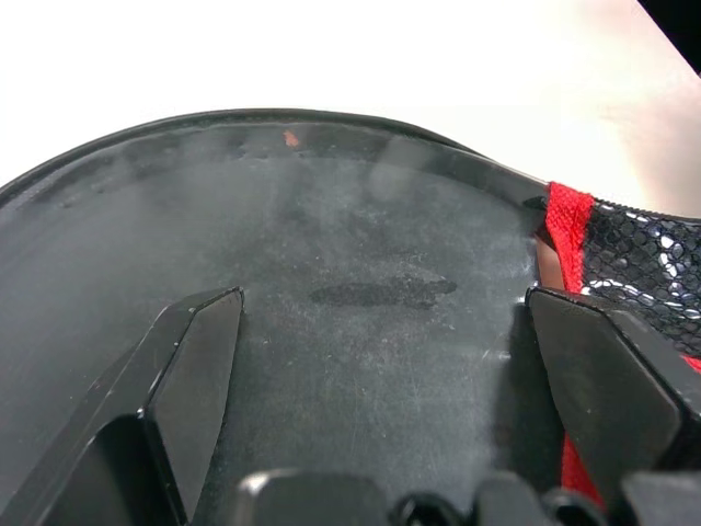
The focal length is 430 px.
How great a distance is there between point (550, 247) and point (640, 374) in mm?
55

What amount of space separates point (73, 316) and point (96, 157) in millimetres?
62

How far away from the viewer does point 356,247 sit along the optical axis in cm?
12.2

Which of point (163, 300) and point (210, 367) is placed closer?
point (210, 367)

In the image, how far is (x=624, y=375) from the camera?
68 mm

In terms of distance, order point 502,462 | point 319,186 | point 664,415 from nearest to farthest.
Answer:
point 664,415 → point 502,462 → point 319,186

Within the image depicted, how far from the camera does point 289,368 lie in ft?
0.326

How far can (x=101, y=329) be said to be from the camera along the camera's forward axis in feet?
0.340

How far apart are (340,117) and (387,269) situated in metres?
0.063

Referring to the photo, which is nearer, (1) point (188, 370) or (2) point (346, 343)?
(1) point (188, 370)

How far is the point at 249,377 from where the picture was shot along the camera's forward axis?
0.322 feet

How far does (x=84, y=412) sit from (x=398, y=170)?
10.8 centimetres

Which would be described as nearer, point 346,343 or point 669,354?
point 669,354

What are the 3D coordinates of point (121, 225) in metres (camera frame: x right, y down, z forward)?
(-0.067, -0.011, 0.125)

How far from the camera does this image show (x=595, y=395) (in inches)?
2.96

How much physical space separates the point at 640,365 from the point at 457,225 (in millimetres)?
68

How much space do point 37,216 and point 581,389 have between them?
5.85 inches

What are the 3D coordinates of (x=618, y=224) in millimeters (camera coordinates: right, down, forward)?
(67, -10, 109)

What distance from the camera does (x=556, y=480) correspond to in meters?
0.083

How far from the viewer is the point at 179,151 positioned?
144 millimetres

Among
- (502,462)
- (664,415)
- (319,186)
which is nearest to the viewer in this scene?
(664,415)

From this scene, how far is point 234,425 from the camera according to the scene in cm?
9.2

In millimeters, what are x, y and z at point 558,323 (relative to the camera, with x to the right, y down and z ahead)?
(43, 13, 90)
